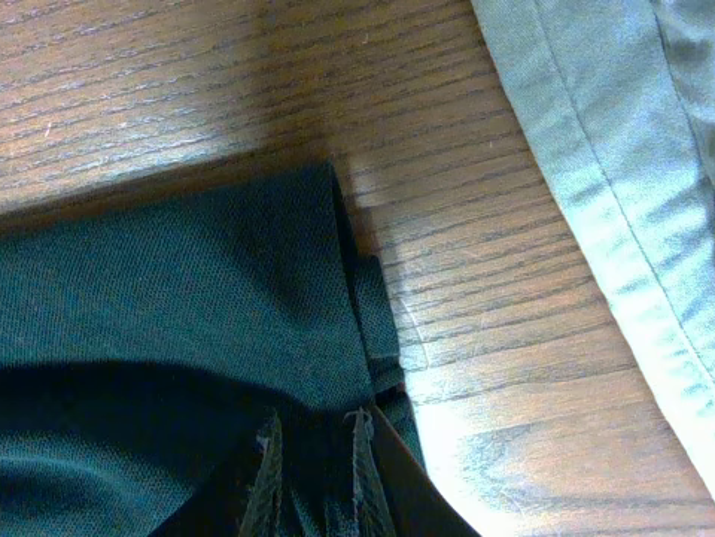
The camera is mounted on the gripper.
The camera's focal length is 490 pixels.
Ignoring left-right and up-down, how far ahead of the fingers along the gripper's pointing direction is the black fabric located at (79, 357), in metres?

Looks like 0.041 metres.

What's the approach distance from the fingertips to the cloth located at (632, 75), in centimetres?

4.6 centimetres along the approach axis.

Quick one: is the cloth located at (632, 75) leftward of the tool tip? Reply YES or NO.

NO

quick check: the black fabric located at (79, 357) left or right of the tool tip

Left!

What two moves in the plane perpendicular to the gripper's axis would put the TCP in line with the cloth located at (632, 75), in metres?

It's 0.072 metres to the right and 0.065 metres up.

